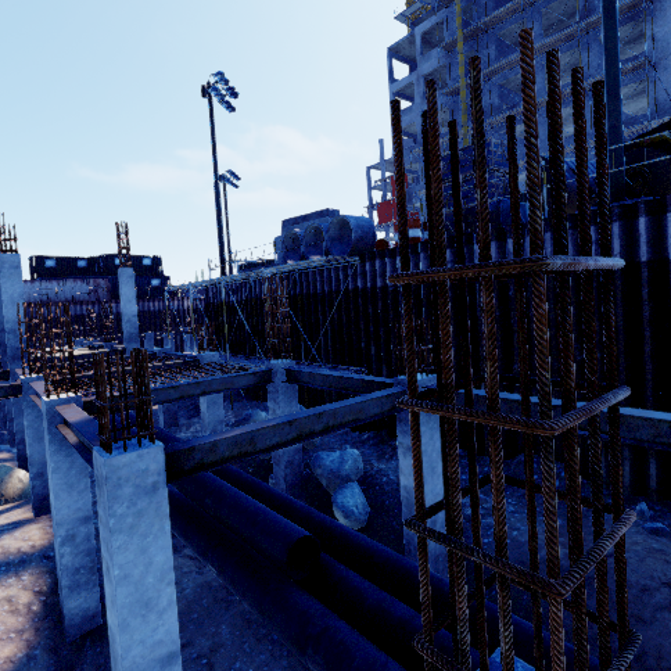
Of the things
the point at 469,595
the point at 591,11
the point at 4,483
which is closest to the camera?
the point at 469,595

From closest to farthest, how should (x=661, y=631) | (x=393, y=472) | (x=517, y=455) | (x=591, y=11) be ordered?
(x=661, y=631), (x=517, y=455), (x=393, y=472), (x=591, y=11)

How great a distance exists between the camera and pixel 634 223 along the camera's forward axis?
8.78 meters

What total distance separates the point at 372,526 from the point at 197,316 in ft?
159

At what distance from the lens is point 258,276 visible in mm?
21238

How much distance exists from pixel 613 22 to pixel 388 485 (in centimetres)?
1223

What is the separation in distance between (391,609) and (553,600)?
6120 millimetres

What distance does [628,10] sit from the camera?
27.0 meters

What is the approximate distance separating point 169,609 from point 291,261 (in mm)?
16498

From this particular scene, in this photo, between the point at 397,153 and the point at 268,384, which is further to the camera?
the point at 268,384

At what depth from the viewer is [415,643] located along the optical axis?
1479 millimetres

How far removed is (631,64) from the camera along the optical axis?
2628cm

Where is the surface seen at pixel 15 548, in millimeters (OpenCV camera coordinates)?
(-7580, 5058, 11522)

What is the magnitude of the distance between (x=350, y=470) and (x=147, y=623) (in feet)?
24.4

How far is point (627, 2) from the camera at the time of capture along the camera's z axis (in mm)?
25929

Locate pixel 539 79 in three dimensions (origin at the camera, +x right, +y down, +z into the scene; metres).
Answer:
(15.97, -19.94, 32.50)

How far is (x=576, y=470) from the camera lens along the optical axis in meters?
1.16

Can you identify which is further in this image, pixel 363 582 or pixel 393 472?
pixel 393 472

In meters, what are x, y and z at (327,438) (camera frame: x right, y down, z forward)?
(-0.21, 3.76, 16.57)

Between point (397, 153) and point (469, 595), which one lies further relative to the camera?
point (469, 595)

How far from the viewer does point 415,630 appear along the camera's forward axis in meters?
5.91

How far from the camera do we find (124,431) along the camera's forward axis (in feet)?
17.0

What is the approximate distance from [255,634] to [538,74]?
129 ft
